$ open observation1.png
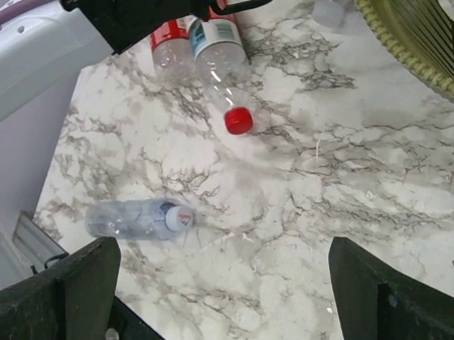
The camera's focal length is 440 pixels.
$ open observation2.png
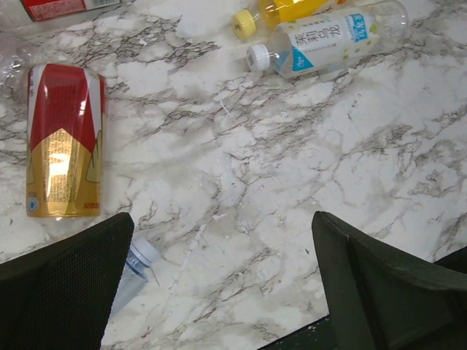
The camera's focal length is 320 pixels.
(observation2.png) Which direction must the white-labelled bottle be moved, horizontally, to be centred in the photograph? left
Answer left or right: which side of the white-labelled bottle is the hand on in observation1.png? right
